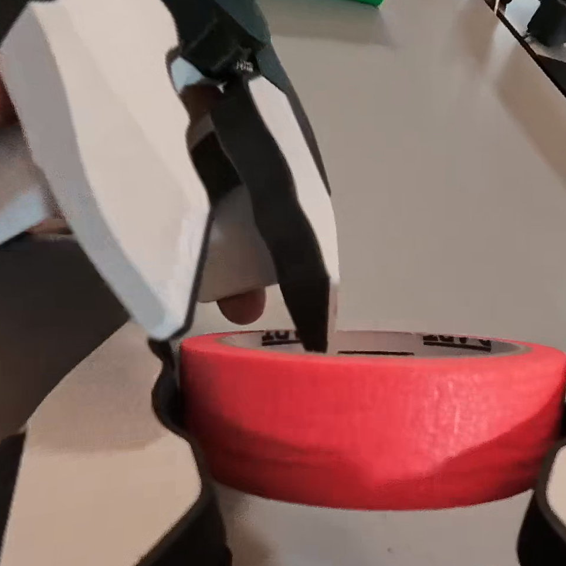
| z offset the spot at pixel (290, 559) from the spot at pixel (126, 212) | 8.1 centimeters |
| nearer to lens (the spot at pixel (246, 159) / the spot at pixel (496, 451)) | the spot at pixel (496, 451) |
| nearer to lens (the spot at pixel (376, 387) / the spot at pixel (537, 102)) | the spot at pixel (376, 387) |
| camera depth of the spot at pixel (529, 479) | 7.9 centimeters |
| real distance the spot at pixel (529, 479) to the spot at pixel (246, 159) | 11.4 centimeters |
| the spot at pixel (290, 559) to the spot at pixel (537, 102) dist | 53.2 centimeters |
